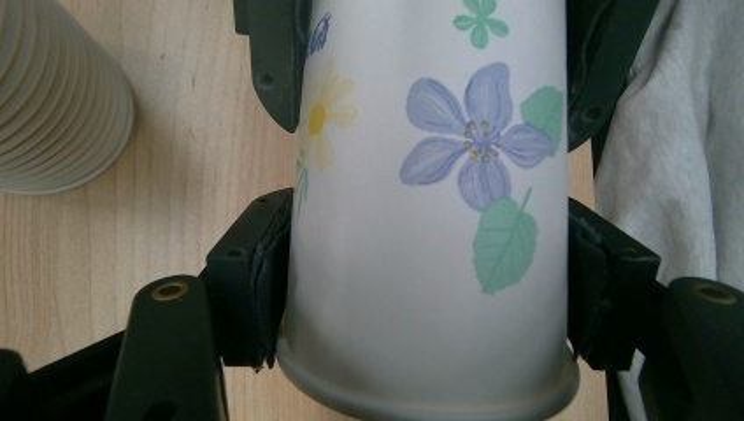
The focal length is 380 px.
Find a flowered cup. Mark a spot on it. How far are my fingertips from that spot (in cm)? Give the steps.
Where the fingertips would meet: at (406, 232), depth ≈ 11.2 cm
Flowered cup: at (425, 334), depth ≈ 5.4 cm
Forward = object depth − fingertip depth = 5.4 − 11.2 = -5.8 cm
Right of the fingertips ≈ -0.3 cm
Down from the fingertips ≈ 1.1 cm
Distance = √(forward² + right² + down²) = √((-5.8)² + (-0.3)² + 1.1²) = 5.9 cm
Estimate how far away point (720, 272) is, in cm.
20.1
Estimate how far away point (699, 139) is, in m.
0.191
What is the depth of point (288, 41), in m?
0.066
